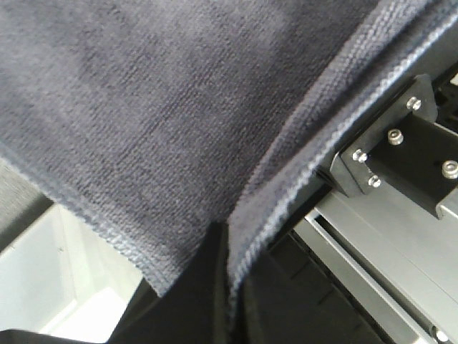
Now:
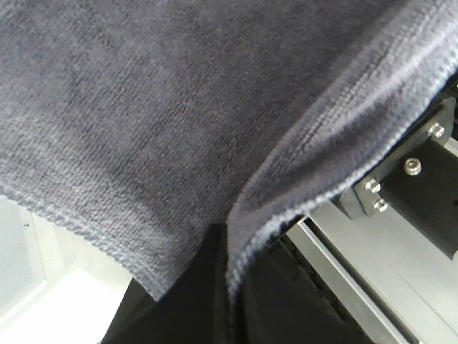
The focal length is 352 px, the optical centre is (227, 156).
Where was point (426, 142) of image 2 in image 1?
[407, 117]
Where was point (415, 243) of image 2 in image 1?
[418, 226]
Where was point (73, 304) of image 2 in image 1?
[101, 323]
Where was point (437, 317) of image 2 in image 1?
[443, 296]
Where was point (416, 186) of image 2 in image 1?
[399, 154]
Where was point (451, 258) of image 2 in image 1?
[436, 216]
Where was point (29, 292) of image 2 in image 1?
[60, 311]
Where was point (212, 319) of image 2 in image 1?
on the gripper
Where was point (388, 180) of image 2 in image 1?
[375, 152]
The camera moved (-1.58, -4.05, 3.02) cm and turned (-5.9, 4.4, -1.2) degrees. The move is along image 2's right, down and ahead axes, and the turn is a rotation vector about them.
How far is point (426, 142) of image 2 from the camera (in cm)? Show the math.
Same point in image 1: (407, 117)
Lens distortion: small
With the camera's turn undone = (407, 117) rotated by (5.9, -4.4, 1.2) degrees = (378, 85)
Disparity in y = 85 - 142 = -57 px
Pixels from centre = 85 - 156 = -71 px
Depth = (focal length · move down - pixels from centre · move ahead) / disparity = (352 · (-4.05) - (-71) · 3.02) / (-57) = (-1425.6 - (-214.42)) / (-57) = -1211.18 / (-57) = 21.2 cm
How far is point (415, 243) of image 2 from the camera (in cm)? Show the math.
Same point in image 1: (418, 226)
Lens distortion: small
With the camera's turn undone = (418, 226) rotated by (5.9, -4.4, 1.2) degrees = (381, 191)
Disparity in y = 191 - 243 = -52 px
Pixels from centre = 191 - 156 = 35 px
Depth = (focal length · move down - pixels from centre · move ahead) / disparity = (352 · (-4.05) - 35 · 3.02) / (-52) = (-1425.6 - 105.7) / (-52) = -1531.3 / (-52) = 29.4 cm
